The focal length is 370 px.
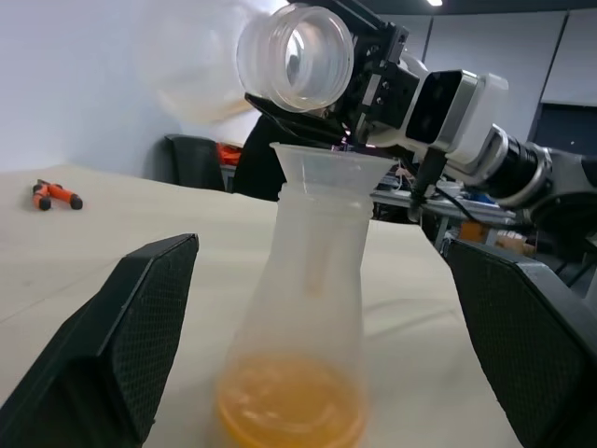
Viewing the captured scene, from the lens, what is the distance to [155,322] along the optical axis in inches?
2.79

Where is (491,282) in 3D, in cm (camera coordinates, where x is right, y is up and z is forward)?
(4.2, -1.3, 8.0)

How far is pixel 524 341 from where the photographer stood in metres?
0.068

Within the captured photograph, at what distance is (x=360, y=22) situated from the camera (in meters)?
0.205

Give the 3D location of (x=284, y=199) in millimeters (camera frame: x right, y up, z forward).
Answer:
(-7, 11, 168)

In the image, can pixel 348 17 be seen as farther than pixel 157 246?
Yes

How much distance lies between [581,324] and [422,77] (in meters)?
0.204

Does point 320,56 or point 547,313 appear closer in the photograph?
point 547,313

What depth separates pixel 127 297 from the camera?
0.209 ft

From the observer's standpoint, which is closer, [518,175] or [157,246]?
[157,246]

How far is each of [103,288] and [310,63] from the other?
15.2 cm

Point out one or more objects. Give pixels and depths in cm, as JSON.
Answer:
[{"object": "nearly invisible funnel", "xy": [331, 161], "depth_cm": 15.8}]

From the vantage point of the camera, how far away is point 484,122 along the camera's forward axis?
238 millimetres

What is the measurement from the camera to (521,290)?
7.0cm

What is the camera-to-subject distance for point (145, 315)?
0.067m

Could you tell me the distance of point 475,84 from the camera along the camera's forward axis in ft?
0.724

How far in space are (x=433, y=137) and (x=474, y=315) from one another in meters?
0.172
